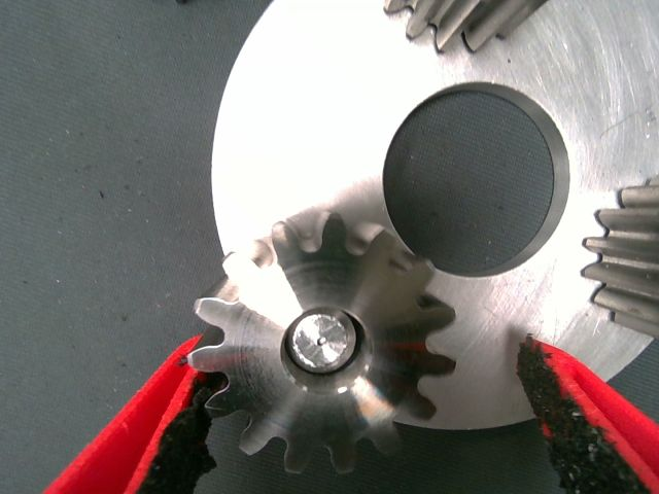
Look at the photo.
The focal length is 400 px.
The camera depth at the shiny pin at (321, 343) is 8 centimeters.
Relative to the camera, the round metal plate at (310, 154) sits at a depth of 11 centimeters.
Checking the point at (347, 239) against the point at (470, 410), the farther from the camera turns out to be the point at (470, 410).
